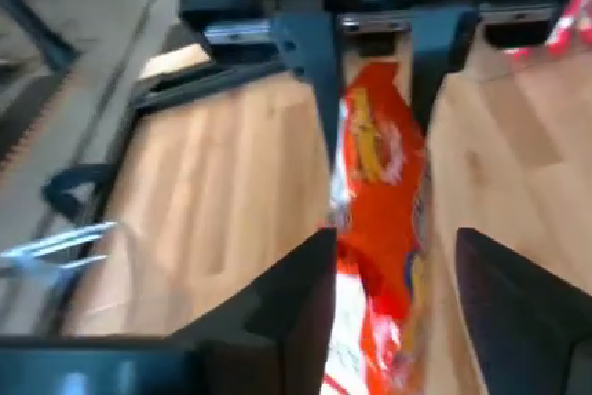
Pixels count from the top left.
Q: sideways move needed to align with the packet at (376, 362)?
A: Left 0.6 cm.
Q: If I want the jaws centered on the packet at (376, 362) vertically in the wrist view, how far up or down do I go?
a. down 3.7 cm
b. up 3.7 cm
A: a
